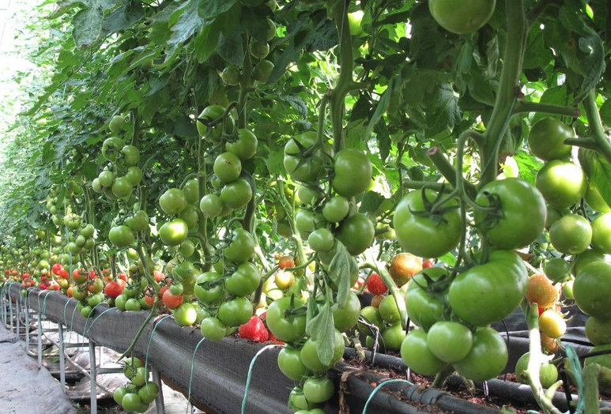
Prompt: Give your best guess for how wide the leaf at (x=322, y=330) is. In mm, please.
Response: I'd put it at 40 mm.

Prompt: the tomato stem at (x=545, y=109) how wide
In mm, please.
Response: About 10 mm across.

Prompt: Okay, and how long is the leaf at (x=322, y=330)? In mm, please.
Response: 89 mm, roughly.

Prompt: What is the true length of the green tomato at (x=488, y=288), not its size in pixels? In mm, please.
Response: 82 mm.

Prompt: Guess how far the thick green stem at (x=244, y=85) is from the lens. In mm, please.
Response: Roughly 1414 mm from the viewpoint.

